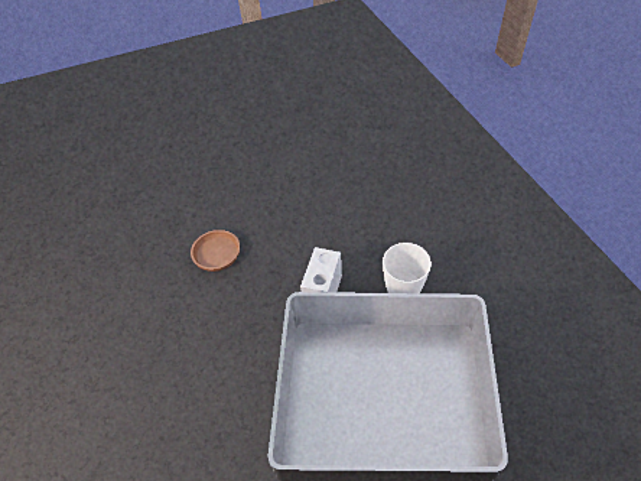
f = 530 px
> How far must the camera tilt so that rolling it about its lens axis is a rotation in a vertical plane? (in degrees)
53
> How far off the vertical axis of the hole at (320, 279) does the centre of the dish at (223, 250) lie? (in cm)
17
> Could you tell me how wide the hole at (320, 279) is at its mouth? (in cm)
2
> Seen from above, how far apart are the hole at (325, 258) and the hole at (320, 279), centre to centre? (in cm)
3
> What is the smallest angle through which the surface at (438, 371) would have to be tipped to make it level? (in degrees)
0
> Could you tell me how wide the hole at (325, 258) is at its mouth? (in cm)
2
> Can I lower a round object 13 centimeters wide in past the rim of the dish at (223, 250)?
no
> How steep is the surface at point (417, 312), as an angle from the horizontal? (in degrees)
90
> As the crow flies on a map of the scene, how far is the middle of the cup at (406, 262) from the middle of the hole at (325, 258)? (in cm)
11
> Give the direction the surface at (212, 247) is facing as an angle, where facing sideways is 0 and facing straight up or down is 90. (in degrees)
89
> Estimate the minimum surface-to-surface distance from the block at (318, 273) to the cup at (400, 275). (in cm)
6
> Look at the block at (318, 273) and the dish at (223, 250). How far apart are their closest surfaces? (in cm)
11
